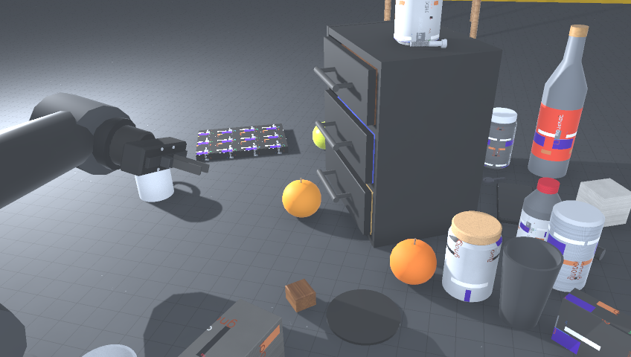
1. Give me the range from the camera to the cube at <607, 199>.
82.2 cm
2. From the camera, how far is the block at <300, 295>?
68.0 cm
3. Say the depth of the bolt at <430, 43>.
72.2 cm
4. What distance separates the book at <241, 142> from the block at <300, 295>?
57.0 cm
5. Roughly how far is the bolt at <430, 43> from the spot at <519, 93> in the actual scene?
88.2 cm
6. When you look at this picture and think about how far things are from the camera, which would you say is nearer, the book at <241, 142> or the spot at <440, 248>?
the spot at <440, 248>
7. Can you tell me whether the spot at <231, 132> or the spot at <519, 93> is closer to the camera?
the spot at <231, 132>
